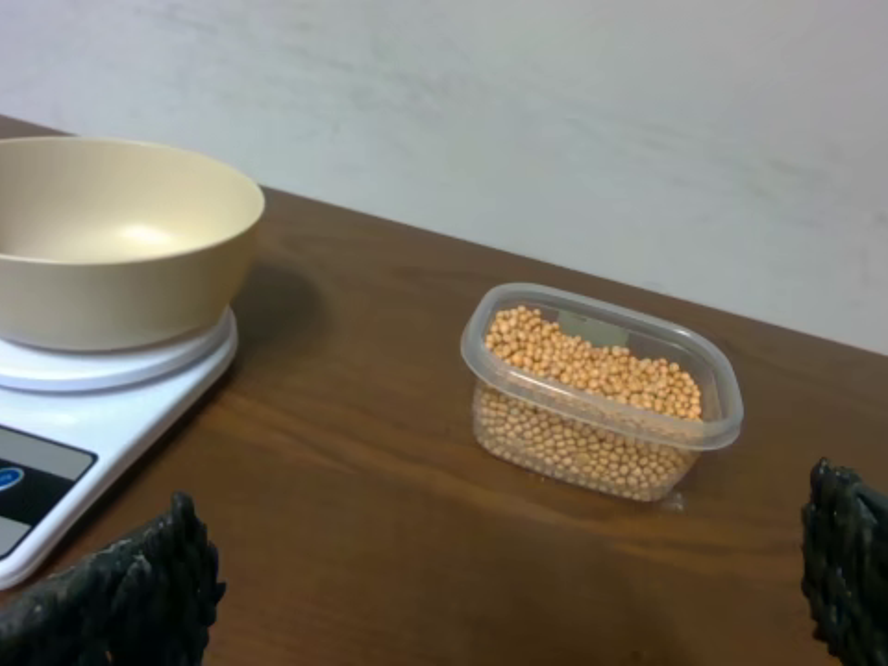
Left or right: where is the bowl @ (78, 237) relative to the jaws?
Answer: Left
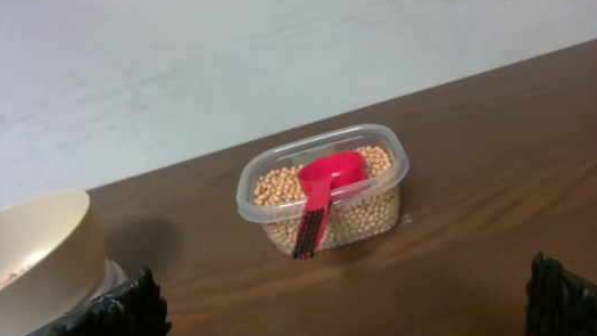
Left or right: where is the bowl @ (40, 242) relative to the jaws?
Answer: Left
